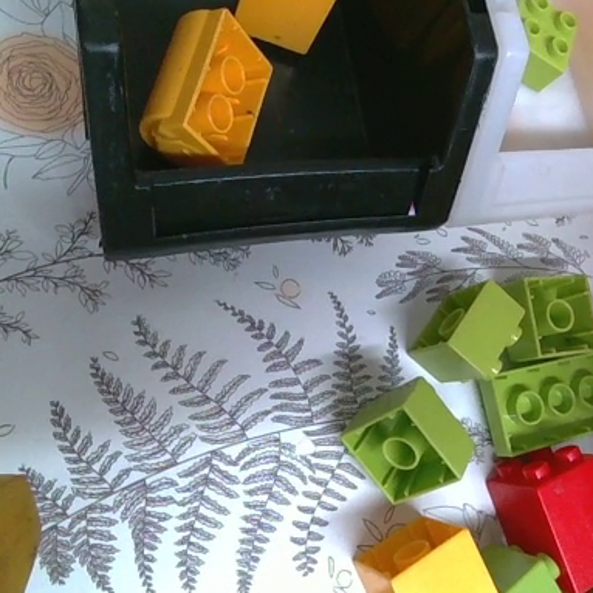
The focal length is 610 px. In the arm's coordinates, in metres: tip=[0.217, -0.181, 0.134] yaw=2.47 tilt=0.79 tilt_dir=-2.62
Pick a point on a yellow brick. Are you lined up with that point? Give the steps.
Yellow brick: pixel (451, 586)
Where the gripper would land, going straight down: (207, 471)
Offset right in the image ≈ 0.072 m
Offset up in the image ≈ -0.035 m
Image right, in the arm's axes = (cos(yaw), sin(yaw)) = (cos(2.47), sin(2.47)) = (-0.783, 0.622)
Image up, in the arm's axes = (-sin(yaw), cos(yaw)) = (-0.622, -0.783)
Move = offset right * image right + offset up * image up = 0.072 * (-0.783, 0.622) + (-0.035) * (-0.622, -0.783) = (-0.035, 0.072) m
Target = tip + move = (0.217, -0.181) + (-0.035, 0.072) = (0.182, -0.109) m
Length of the move = sqrt((-0.035)^2 + 0.072^2) = 0.080 m
Lined up (within 0.02 m)? 0.080 >= 0.02, so no
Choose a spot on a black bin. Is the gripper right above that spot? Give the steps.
Black bin: pixel (288, 198)
Where the gripper would land, going straight down: (207, 471)
Offset right in the image ≈ 0.015 m
Offset up in the image ≈ 0.085 m
Image right, in the arm's axes = (cos(yaw), sin(yaw)) = (cos(2.47), sin(2.47)) = (-0.783, 0.622)
Image up, in the arm's axes = (-sin(yaw), cos(yaw)) = (-0.622, -0.783)
Move = offset right * image right + offset up * image up = 0.015 * (-0.783, 0.622) + 0.085 * (-0.622, -0.783) = (-0.065, -0.057) m
Target = tip + move = (0.217, -0.181) + (-0.065, -0.057) = (0.152, -0.238) m
Length of the move = sqrt((-0.065)^2 + (-0.057)^2) = 0.086 m
Lined up (within 0.02 m)? 0.086 >= 0.02, so no
